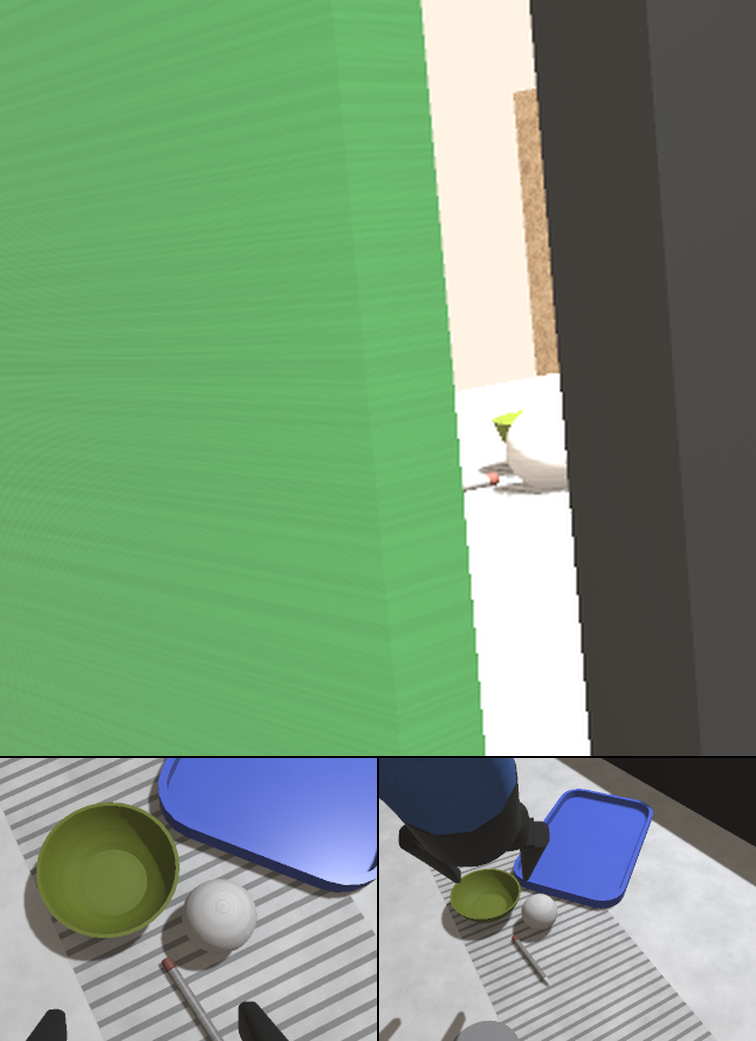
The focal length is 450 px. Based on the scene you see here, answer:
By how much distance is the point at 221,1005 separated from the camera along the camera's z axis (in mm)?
358

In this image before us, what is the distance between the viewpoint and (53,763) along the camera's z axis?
0.414 metres

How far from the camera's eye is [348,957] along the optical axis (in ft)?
1.226

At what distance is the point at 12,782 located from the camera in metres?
0.407

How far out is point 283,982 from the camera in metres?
0.365

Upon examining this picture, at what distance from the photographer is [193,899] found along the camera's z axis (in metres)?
0.334

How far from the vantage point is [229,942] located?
0.328 m
